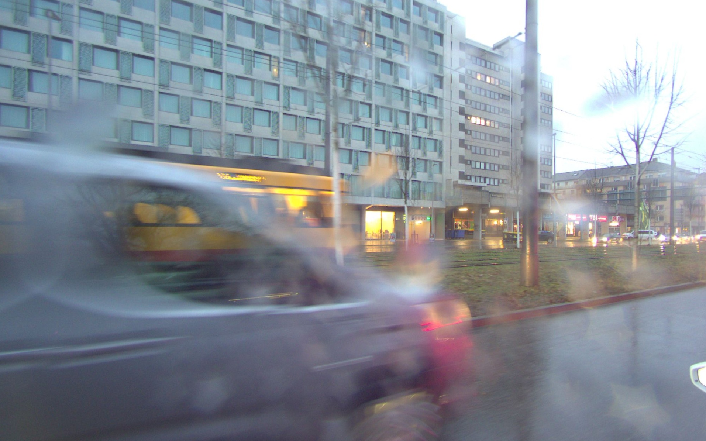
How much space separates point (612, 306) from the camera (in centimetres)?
674

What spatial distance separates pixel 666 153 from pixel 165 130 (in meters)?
35.0

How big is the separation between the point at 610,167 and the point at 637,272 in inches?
127

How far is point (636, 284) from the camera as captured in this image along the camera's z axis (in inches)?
330

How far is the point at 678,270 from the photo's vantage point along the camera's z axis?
34.4 ft

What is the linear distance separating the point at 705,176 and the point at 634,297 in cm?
1441

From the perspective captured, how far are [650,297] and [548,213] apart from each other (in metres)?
61.1

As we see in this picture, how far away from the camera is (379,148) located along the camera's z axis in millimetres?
44569

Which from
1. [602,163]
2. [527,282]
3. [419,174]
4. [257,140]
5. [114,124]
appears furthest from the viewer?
[419,174]

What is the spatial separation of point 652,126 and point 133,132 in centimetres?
3583

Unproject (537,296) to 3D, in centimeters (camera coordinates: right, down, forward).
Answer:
(365, 145, 715)

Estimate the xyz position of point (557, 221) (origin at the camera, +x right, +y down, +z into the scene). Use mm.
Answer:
(35072, 100, 62019)

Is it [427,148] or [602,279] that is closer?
[602,279]

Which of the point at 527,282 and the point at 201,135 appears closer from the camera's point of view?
the point at 527,282

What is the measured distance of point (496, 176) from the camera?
7335 centimetres

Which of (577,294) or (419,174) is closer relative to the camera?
(577,294)

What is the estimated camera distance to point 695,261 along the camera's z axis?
13977 mm

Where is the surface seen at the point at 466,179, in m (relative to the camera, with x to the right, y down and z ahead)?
(18.57, -6.40, 59.27)

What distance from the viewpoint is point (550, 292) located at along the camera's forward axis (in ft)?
24.3

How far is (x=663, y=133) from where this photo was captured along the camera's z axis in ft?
34.8

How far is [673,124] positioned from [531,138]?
5169mm

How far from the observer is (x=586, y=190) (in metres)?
30.9

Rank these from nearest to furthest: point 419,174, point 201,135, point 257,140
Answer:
point 201,135
point 257,140
point 419,174
